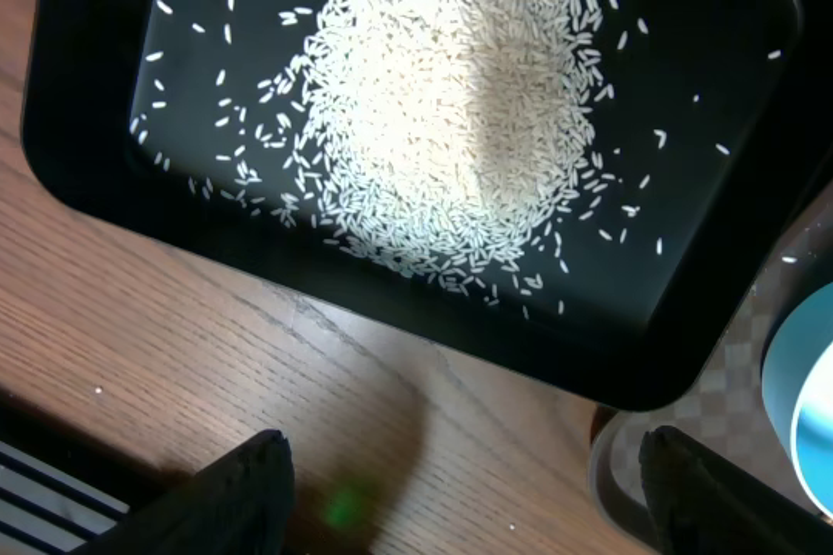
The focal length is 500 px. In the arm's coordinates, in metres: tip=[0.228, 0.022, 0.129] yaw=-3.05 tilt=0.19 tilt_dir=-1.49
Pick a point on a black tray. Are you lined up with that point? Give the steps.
Black tray: at (619, 352)
Where the gripper would land: (461, 273)
Offset right in the picture ≈ 0.075 m
Offset up in the picture ≈ -0.036 m
Picture right, in the arm's axes = (cos(yaw), sin(yaw)) = (cos(-3.05), sin(-3.05)) = (-0.996, -0.091)
Picture up, in the arm's axes = (-sin(yaw), cos(yaw)) = (0.091, -0.996)
Move = offset right * picture right + offset up * picture up = 0.075 * (-0.996, -0.091) + (-0.036) * (0.091, -0.996) = (-0.078, 0.029) m
Goal = tip + move = (0.228, 0.022) + (-0.078, 0.029) = (0.150, 0.051) m
Distance to move = sqrt((-0.078)^2 + 0.029^2) = 0.083 m
Lined up (within 0.02 m)? 0.083 >= 0.02, so no
